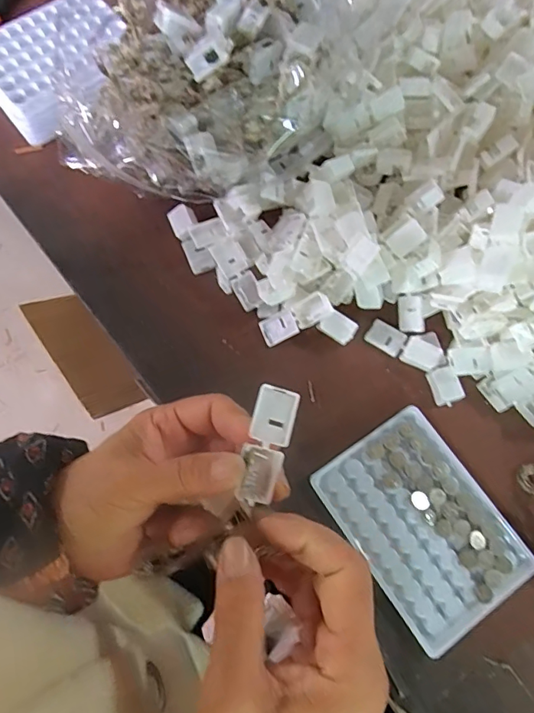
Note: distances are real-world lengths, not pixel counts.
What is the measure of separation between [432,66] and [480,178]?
98 millimetres

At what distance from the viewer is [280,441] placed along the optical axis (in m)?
0.23

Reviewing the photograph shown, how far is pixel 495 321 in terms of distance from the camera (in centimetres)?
33.3

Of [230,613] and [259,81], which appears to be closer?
[230,613]

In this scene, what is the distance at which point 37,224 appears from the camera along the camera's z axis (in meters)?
0.39

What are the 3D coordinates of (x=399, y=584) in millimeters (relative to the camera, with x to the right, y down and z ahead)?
(86, 147, 307)

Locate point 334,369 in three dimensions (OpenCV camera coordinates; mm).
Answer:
(50, 10, 353)

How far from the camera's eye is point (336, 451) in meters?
0.33

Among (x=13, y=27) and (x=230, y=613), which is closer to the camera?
(x=230, y=613)

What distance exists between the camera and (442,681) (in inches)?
11.48

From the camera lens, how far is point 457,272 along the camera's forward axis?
1.090ft

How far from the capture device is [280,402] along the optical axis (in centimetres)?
23.7

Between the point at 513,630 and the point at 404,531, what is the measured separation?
0.09 metres

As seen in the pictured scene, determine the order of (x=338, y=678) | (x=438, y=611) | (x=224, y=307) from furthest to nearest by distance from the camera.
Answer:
1. (x=224, y=307)
2. (x=438, y=611)
3. (x=338, y=678)

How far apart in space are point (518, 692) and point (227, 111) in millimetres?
420

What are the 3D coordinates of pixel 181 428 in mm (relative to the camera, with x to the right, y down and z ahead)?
(-47, 39, 258)

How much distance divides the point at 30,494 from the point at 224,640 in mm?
115

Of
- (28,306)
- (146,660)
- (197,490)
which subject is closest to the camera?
(197,490)

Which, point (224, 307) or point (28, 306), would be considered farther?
point (28, 306)

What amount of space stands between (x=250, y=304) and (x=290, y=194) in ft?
0.32

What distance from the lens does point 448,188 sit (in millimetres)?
373

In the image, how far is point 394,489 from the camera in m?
0.32

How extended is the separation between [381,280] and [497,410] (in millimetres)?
128
